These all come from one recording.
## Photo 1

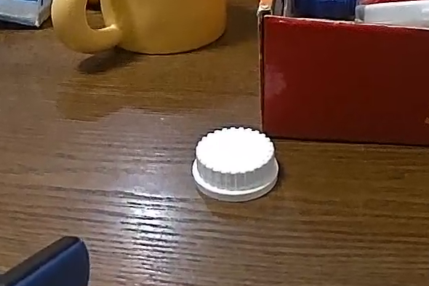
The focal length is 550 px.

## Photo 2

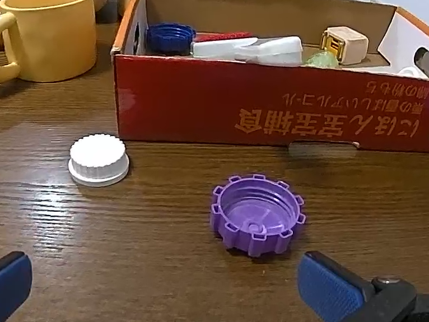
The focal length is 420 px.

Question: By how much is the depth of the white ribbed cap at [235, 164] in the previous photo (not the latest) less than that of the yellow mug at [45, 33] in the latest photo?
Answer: 115 mm

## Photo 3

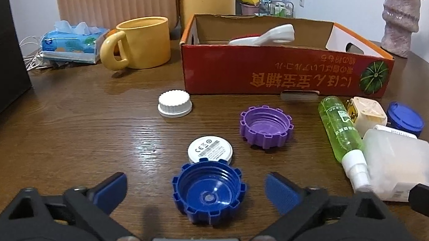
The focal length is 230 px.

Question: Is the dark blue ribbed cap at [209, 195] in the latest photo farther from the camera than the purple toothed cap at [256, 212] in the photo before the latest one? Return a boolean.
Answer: false

